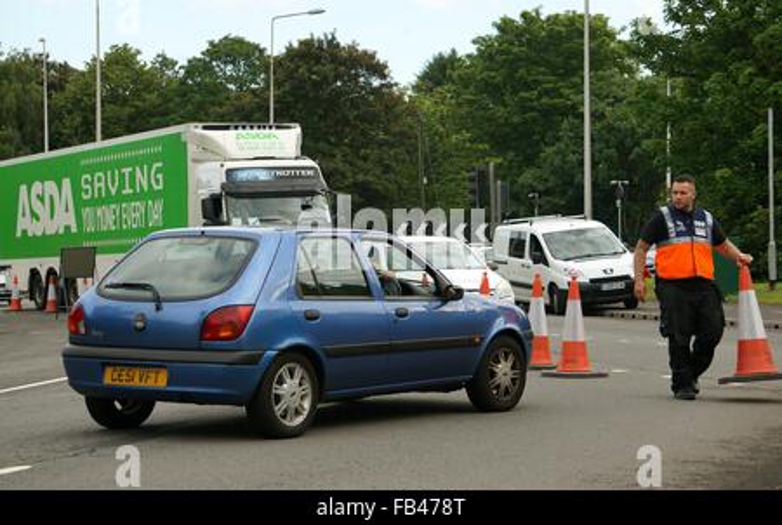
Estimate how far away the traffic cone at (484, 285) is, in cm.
2050.0
